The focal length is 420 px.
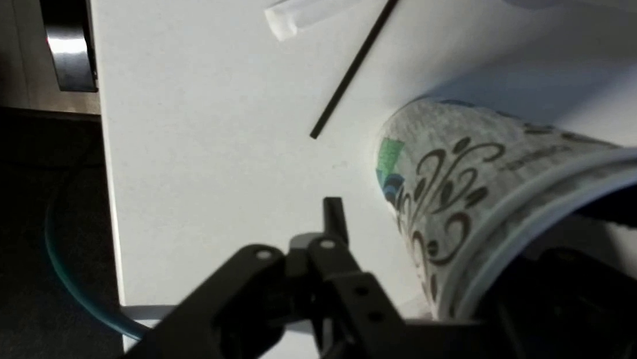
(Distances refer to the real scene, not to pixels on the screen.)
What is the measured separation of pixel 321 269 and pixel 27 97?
3.538 ft

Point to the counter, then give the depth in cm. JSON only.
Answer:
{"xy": [211, 155], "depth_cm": 20.4}

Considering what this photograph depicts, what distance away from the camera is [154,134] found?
7.71 inches

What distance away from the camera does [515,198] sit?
0.102 metres

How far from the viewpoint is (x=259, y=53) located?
0.613ft

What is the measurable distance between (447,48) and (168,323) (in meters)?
0.169

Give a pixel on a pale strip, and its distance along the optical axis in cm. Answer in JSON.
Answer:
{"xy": [315, 11], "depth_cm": 18.3}

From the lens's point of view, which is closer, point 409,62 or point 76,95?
point 409,62

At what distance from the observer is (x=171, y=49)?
181mm

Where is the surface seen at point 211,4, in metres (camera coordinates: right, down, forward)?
(-0.045, -0.073, 0.176)

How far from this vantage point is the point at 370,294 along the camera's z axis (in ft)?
0.316

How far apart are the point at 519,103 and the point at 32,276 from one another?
4.086 feet

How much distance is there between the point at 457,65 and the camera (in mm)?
203

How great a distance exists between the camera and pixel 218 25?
0.590 feet

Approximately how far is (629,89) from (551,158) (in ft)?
0.522

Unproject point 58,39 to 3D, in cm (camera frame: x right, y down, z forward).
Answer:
(-50.8, -27.3, 82.0)

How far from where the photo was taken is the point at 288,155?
0.210 meters

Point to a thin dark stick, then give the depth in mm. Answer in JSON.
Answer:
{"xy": [362, 55], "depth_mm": 193}

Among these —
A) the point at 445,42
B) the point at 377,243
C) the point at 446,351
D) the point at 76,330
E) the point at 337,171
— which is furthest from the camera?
the point at 76,330

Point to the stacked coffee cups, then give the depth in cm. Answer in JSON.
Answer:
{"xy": [440, 188], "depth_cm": 13.1}
